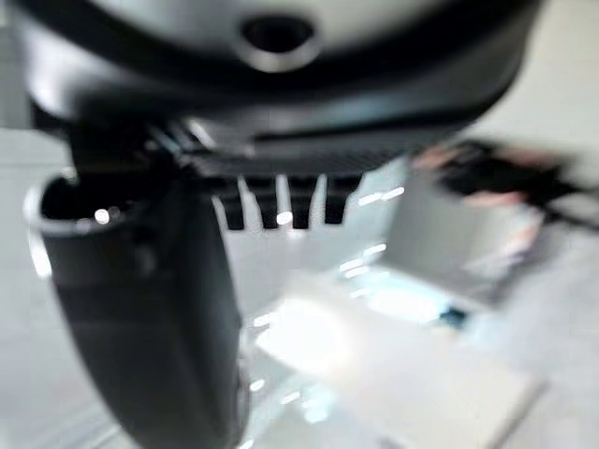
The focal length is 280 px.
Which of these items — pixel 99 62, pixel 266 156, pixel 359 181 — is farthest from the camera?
pixel 359 181

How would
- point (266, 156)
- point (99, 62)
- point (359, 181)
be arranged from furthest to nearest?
1. point (359, 181)
2. point (266, 156)
3. point (99, 62)

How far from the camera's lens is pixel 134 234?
0.060m

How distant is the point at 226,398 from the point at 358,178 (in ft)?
0.289

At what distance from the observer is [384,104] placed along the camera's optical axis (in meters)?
0.051

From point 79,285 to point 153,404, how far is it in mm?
43

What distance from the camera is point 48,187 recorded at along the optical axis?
0.197ft

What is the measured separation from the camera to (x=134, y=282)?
6.3cm

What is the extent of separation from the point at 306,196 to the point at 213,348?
6.8cm

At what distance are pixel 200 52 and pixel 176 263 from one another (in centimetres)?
4.4

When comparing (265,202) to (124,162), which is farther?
(265,202)

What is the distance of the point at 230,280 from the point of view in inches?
3.62

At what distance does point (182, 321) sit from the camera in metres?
0.070

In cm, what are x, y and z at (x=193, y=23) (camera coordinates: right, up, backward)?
(-1.5, 3.0, -4.0)

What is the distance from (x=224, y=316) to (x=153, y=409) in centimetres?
3.4

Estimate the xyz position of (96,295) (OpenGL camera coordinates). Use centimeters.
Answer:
(-4.5, -1.3, -6.4)

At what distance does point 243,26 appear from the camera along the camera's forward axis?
41mm

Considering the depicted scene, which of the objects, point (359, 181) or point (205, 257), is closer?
point (205, 257)

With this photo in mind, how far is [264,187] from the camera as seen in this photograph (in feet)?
0.349

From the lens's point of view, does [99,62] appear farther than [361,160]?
No

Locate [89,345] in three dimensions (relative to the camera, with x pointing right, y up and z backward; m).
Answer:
(-0.051, -0.027, -0.070)

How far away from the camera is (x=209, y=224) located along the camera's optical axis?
8.0cm

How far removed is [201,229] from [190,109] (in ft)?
0.106
